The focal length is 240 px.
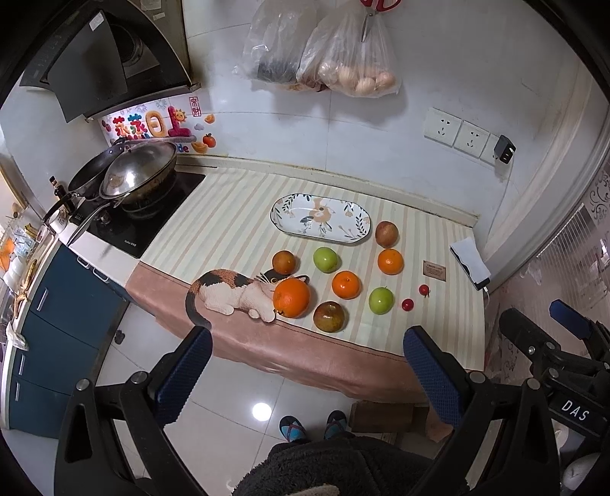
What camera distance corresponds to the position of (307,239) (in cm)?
61.6

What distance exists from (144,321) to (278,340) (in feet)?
4.185

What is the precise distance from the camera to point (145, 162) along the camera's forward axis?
572 mm

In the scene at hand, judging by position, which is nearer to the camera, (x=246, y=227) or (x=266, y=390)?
(x=246, y=227)

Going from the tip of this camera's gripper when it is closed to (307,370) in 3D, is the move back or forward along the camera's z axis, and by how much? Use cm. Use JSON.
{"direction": "forward", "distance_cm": 31.3}

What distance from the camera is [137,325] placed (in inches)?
47.18

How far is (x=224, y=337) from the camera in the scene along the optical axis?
1.532 ft

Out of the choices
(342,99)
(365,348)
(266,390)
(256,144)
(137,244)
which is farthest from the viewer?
(266,390)

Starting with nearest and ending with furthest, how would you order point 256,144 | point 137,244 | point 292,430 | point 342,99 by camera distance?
point 342,99 → point 137,244 → point 256,144 → point 292,430

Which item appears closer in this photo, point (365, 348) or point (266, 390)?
point (365, 348)

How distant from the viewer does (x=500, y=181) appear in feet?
1.627

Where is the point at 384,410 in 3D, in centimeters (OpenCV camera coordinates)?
(33.7, 65.8, 82.1)

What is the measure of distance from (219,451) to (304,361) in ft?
3.242

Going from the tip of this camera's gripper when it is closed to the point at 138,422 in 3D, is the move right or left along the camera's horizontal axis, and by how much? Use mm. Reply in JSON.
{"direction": "left", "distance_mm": 52}

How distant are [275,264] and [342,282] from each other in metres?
0.154

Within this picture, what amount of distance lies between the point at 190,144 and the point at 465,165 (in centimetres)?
96.7

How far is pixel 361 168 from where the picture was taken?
0.669m

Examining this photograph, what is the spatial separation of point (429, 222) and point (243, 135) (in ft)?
2.200

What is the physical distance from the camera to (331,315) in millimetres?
444

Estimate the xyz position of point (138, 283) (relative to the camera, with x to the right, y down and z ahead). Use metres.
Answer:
(-0.467, 0.068, 0.527)

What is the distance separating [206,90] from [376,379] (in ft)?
3.028

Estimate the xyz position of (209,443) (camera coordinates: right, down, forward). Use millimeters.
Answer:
(-505, 966, 860)

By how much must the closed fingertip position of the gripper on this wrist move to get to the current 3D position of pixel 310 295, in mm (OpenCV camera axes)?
(8, 41, 351)

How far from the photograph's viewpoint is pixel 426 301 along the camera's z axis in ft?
1.694

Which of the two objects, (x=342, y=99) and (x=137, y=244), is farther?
(x=137, y=244)

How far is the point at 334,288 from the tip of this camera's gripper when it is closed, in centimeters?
38.2

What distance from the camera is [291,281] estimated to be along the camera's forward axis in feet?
1.561
